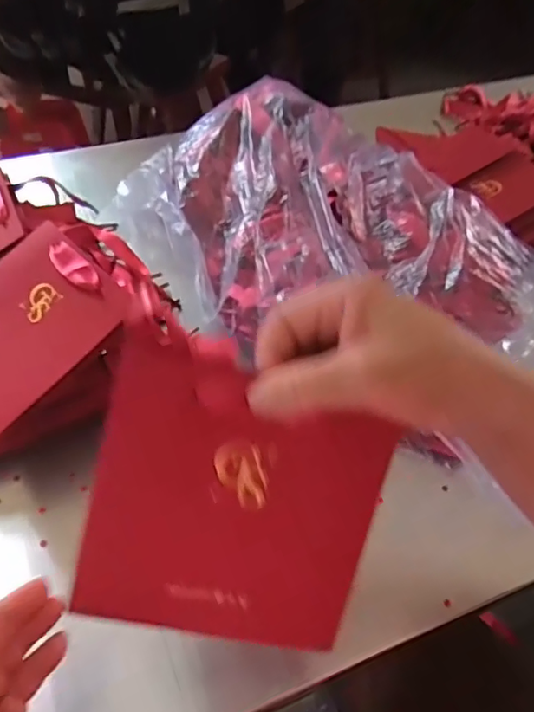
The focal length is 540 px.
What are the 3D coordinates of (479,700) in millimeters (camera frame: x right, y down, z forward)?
(190, 308, 485)

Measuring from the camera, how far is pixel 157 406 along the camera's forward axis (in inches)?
9.87

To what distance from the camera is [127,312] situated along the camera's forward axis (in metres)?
0.418

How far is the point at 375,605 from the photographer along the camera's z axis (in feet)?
1.795

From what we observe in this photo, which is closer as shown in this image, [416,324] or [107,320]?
[416,324]

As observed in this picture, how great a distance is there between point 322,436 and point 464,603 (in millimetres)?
343

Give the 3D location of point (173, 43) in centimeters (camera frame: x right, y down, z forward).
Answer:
(-23.8, -79.8, 138.7)

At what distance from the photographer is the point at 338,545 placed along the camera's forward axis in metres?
0.282

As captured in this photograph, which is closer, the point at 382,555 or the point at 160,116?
the point at 382,555

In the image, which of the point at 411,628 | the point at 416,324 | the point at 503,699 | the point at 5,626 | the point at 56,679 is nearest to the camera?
the point at 416,324

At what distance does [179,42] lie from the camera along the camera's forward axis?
1394mm

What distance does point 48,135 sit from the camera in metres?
1.940

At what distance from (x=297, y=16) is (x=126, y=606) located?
2120 mm

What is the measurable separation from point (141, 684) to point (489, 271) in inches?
25.81

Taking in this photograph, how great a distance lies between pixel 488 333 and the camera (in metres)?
0.468

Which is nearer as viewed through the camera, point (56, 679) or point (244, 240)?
point (244, 240)

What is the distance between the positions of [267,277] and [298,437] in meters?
0.242

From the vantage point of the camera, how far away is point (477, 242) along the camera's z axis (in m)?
0.482

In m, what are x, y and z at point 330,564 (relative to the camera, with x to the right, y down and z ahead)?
(0.033, 0.109, 0.284)

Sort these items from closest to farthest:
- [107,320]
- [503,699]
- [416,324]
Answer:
[416,324] → [107,320] → [503,699]

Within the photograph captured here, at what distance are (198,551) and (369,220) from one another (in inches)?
14.27

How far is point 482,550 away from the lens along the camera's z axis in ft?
1.595

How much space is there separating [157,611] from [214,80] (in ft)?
5.530
